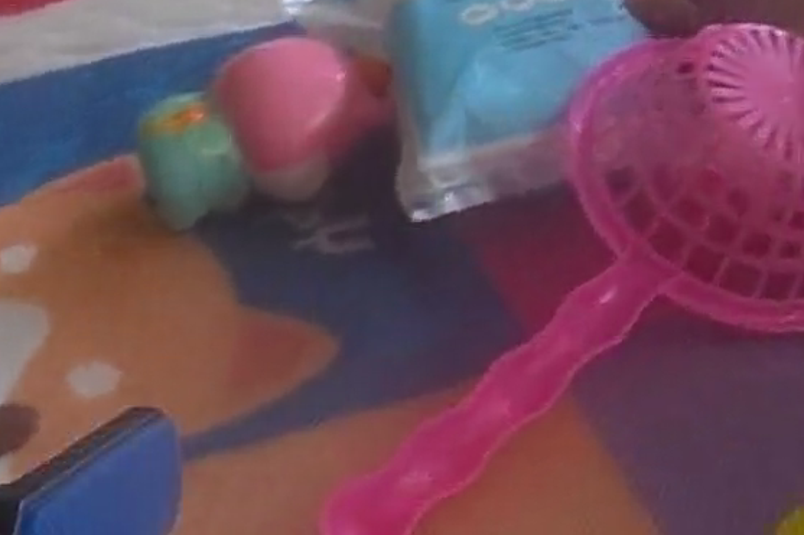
If I drag the blue packet near (494, 51) straight away from the pink-green toy, which way does it move in the image, left or right?
Answer:
right
Suppose the blue packet near (494, 51) gets towed away from the pink strainer. Which side of the blue packet near (494, 51) is at the front, right or left?
Answer:
left
If a tape measure were stretched from the pink strainer to the pink-green toy, which way would it unroll in the image, left or right?
Answer:
left
Using screen coordinates where y increases downward, is the dy needed to move a cursor from the blue packet near (494, 51) to the pink strainer negative or positive?
Answer:
positive
